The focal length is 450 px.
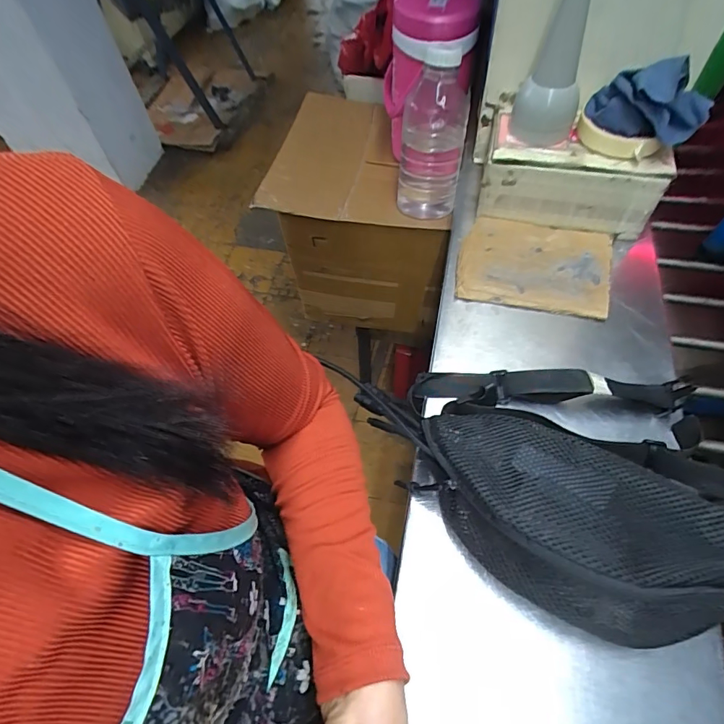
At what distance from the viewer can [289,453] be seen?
346 mm

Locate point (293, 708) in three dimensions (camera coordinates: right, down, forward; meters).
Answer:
(-0.047, 0.238, 0.310)

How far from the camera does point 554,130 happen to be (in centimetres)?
50.6

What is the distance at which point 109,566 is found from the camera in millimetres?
164

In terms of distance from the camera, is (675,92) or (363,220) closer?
(675,92)

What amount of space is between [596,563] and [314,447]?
200 mm

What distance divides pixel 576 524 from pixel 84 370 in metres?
0.293

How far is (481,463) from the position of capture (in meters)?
0.331

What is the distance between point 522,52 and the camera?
608 mm

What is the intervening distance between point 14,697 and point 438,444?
27.2 centimetres

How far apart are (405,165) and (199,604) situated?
0.641m

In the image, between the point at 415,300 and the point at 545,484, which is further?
the point at 415,300

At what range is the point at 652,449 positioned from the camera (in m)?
0.382

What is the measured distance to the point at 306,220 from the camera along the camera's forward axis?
2.420ft

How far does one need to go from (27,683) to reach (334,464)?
0.209m

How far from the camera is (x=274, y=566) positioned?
1.137 feet

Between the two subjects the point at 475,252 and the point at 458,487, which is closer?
the point at 458,487

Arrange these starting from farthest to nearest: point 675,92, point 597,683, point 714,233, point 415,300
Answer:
point 415,300
point 714,233
point 675,92
point 597,683

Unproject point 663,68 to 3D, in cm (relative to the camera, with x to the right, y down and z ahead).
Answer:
(30.0, -29.3, 45.0)

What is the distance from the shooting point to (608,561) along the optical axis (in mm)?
279

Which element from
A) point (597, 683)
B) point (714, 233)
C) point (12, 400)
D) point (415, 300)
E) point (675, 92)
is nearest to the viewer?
point (12, 400)

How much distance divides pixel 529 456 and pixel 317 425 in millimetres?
163

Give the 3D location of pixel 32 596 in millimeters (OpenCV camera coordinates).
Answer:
(-102, 73, 141)
